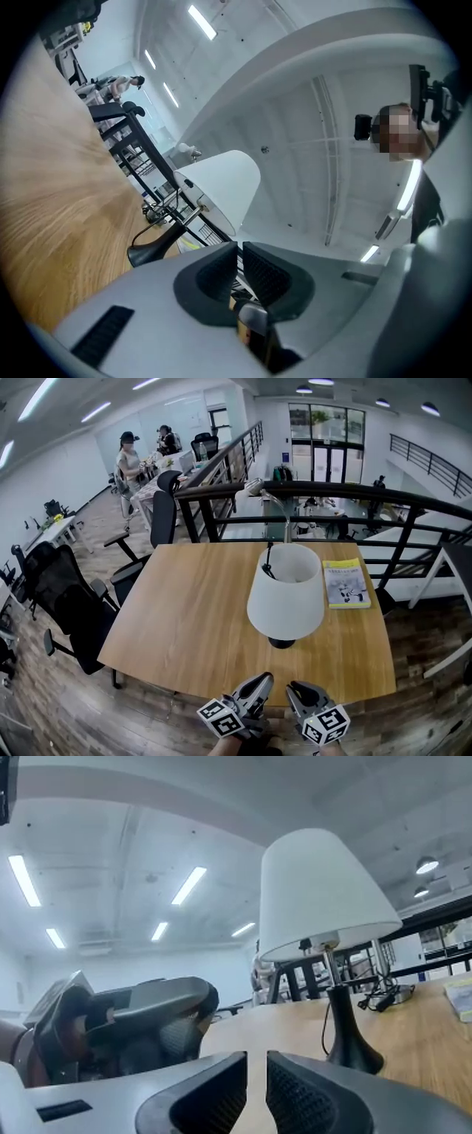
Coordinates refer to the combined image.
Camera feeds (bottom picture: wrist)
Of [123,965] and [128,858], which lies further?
[123,965]

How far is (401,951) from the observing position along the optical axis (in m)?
5.27

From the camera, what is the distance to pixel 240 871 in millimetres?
4403

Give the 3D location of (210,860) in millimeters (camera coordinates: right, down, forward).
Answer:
(-574, -1842, 3811)

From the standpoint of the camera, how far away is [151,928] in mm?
5861

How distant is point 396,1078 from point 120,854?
3893mm

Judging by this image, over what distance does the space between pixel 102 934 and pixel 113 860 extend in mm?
3249

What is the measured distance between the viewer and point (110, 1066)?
0.13 m

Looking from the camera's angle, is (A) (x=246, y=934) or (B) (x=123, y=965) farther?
(A) (x=246, y=934)

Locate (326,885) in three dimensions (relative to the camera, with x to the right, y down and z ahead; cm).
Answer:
(10.2, -7.0, 18.8)

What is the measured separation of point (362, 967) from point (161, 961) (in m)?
6.02

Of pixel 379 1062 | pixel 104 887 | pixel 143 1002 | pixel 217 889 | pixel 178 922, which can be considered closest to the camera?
pixel 143 1002

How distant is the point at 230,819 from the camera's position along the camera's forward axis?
130.6 cm

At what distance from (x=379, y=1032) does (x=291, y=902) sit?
34.0 cm

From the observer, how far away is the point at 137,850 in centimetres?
292.3

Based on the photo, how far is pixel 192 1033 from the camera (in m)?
0.15

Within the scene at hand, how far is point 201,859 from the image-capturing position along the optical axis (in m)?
3.71
